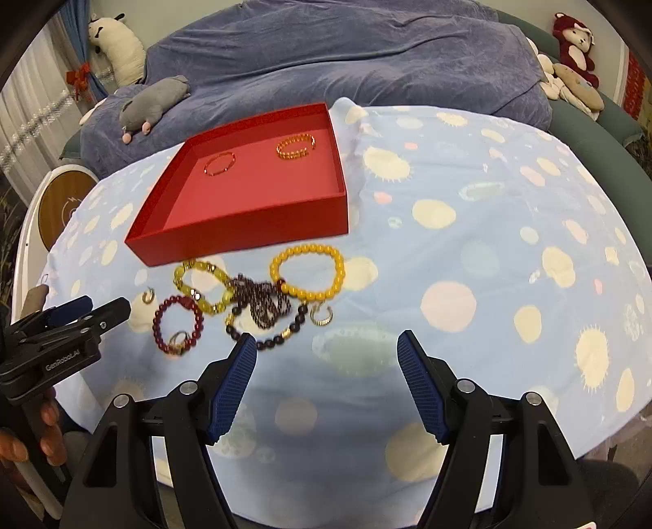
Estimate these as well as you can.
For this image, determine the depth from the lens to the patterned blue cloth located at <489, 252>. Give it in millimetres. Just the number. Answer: 205
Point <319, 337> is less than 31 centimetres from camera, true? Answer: yes
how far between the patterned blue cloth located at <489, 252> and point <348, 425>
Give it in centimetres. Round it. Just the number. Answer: 19
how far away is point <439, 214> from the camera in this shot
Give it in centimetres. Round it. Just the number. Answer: 24
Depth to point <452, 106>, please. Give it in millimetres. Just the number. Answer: 688
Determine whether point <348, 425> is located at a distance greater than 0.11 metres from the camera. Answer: yes
